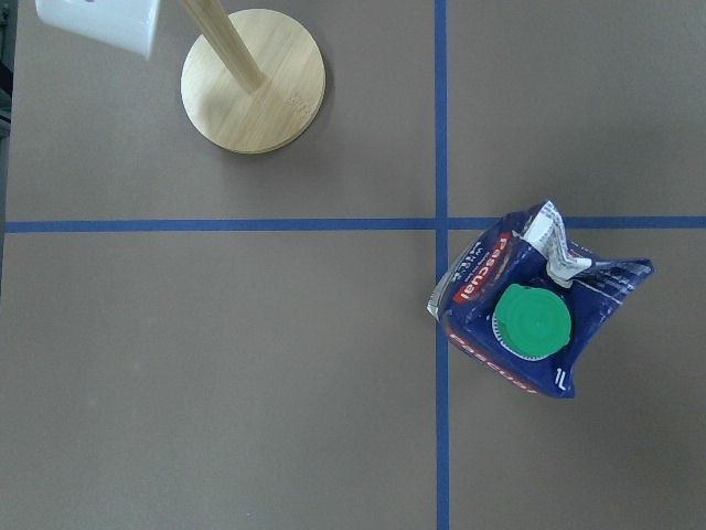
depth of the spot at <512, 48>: 43.3 cm
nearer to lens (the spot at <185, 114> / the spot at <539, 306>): The spot at <539, 306>
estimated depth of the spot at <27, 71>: 47.6 cm
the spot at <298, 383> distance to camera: 43.0 cm
